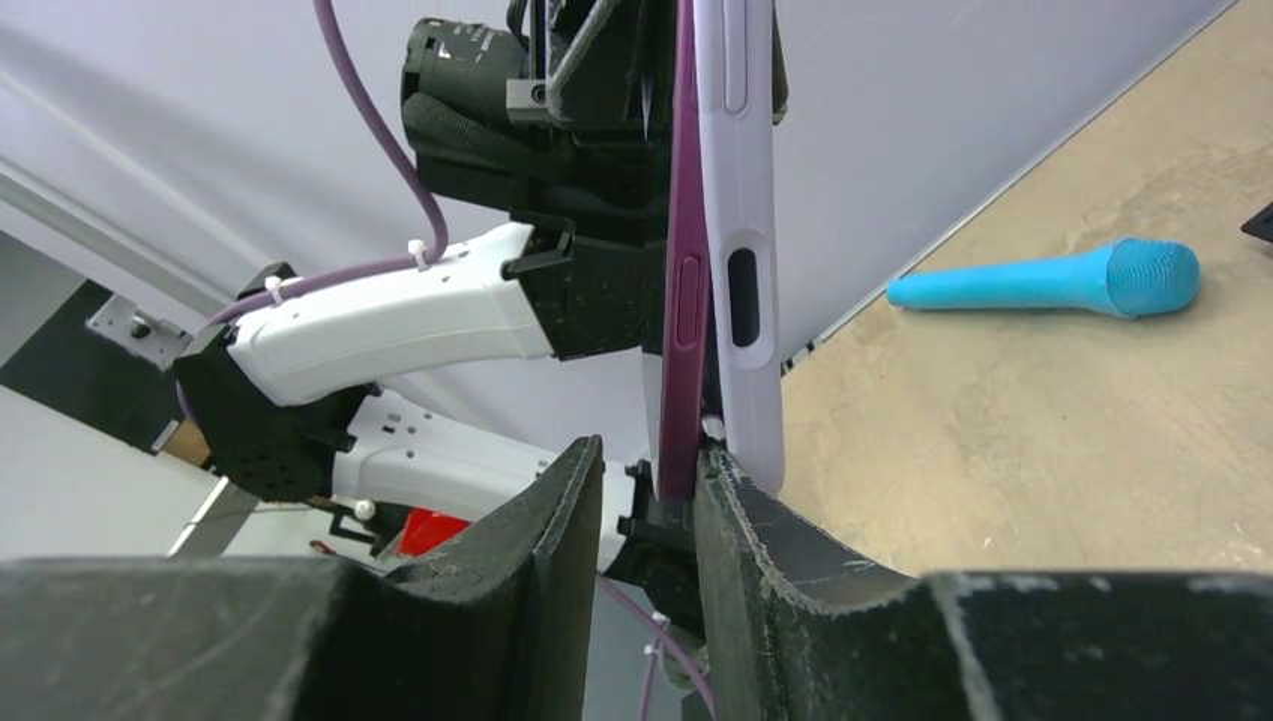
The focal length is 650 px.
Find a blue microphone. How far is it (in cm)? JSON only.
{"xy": [1051, 280], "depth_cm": 43.4}
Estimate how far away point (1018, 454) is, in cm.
42.2
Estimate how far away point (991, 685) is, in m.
0.03
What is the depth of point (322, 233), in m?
0.73
